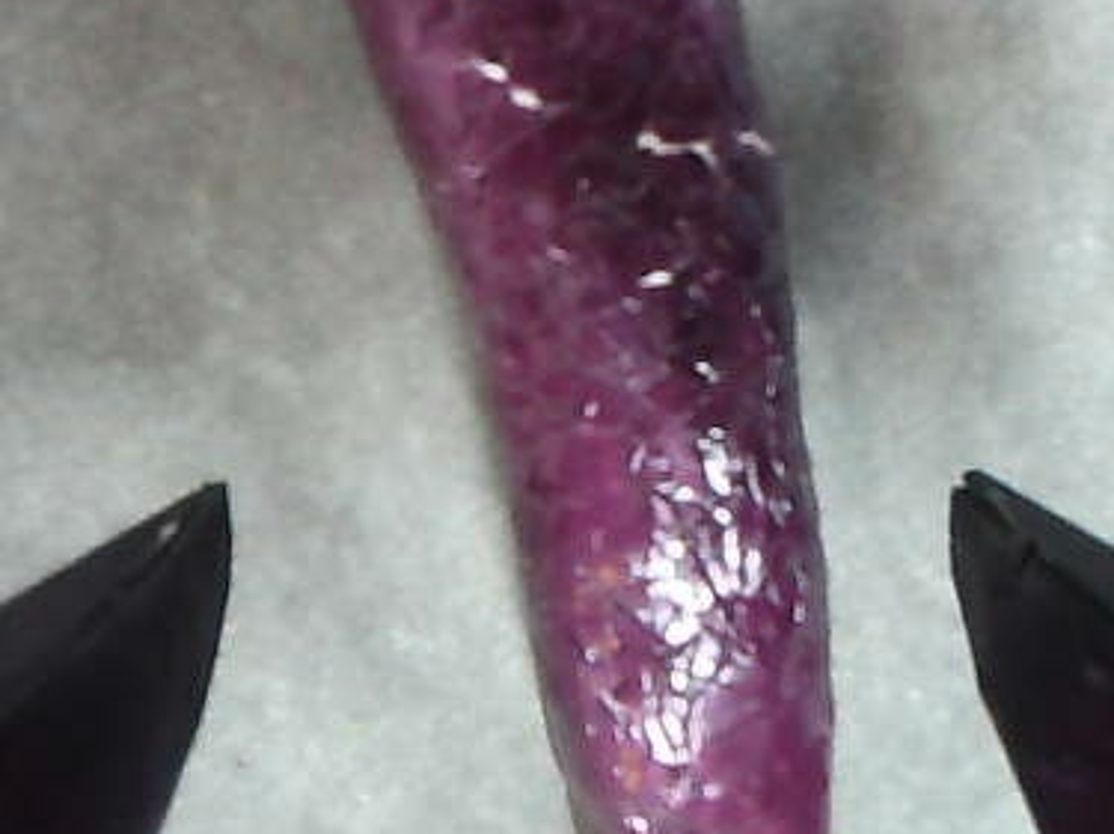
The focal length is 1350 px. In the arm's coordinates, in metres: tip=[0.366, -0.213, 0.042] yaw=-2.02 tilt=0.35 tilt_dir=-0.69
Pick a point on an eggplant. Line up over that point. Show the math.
Eggplant: pixel (619, 336)
Going straight down, the gripper lands at: (591, 523)
Error right in the image ≈ 0.002 m
Error up in the image ≈ 0.019 m
Image right, in the arm's axes = (cos(yaw), sin(yaw)) = (cos(-2.02), sin(-2.02)) = (-0.434, -0.901)
Image up, in the arm's axes = (-sin(yaw), cos(yaw)) = (0.901, -0.434)
Move = error right × image right + error up × image up = 0.002 × (-0.434, -0.901) + 0.019 × (0.901, -0.434) = (0.016, -0.010) m
Goal = tip + move = (0.366, -0.213) + (0.016, -0.010) = (0.382, -0.223) m
Distance to move = √(0.016² + (-0.010)²) = 0.019 m
Lined up to begin with (within 0.02 m)? 0.019 < 0.02, so yes
